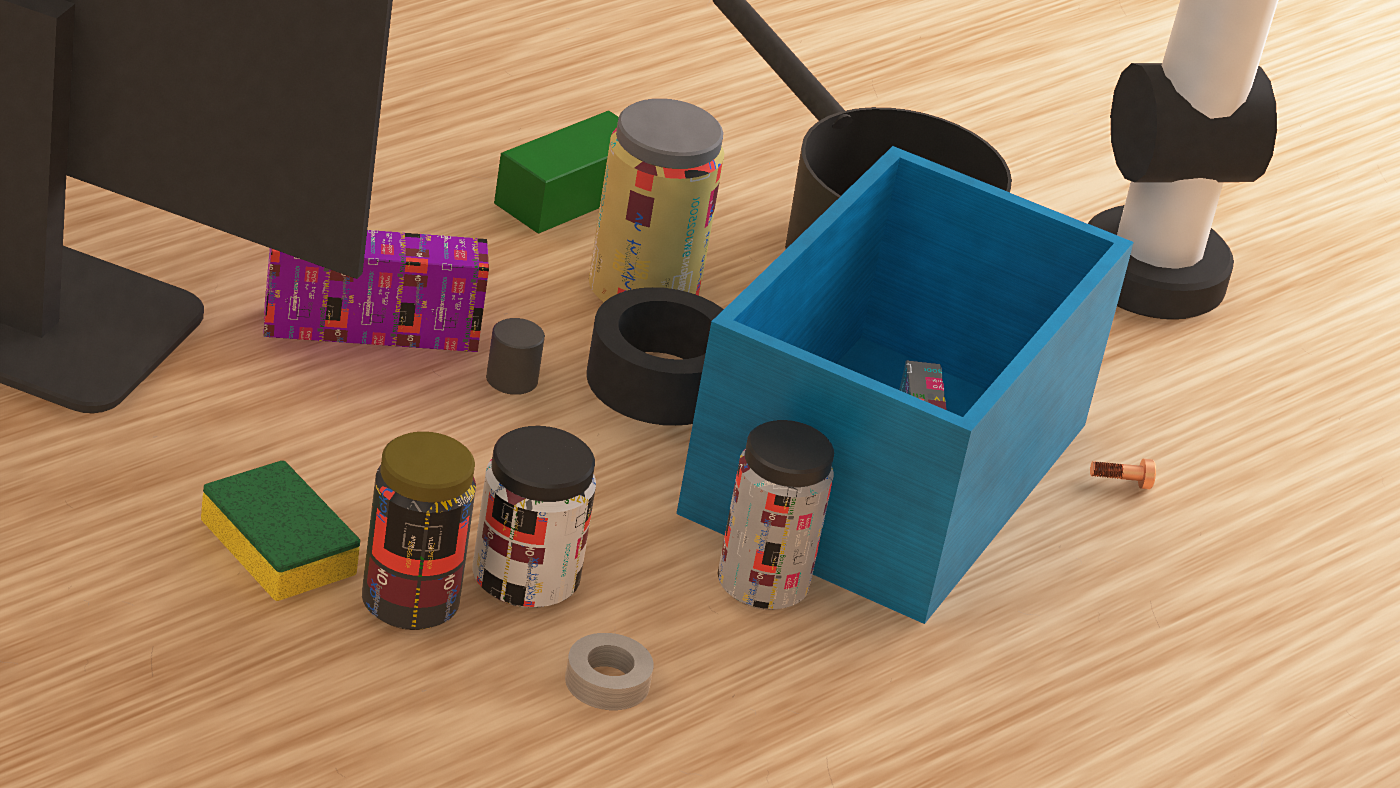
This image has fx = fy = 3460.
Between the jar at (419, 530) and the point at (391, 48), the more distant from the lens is the point at (391, 48).
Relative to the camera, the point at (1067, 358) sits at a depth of 252 cm.
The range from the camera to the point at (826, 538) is 244 cm.
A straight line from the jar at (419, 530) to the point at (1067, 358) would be 52 cm long.
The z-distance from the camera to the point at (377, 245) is 258 cm.
